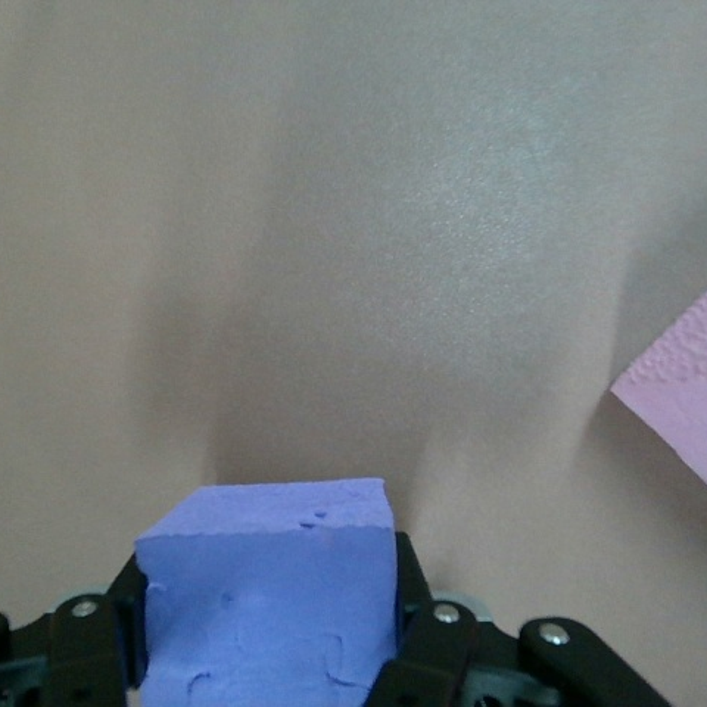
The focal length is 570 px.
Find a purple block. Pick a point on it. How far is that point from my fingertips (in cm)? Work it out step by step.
Where the fingertips would meet: at (279, 575), depth ≈ 16.4 cm
Purple block: at (273, 575), depth ≈ 12.3 cm
Ahead = object depth - fingertip depth = 12.3 - 16.4 = -4.1 cm
Right of the fingertips ≈ 0.1 cm
Down from the fingertips ≈ -1.6 cm
Total distance = √(ahead² + right² + down²) = √((-4.1)² + 0.1² + (-1.6)²) = 4.4 cm
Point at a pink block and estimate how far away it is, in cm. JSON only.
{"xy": [704, 383], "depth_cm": 13.4}
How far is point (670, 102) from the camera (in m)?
0.19
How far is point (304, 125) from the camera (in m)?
0.20
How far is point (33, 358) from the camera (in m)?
0.21
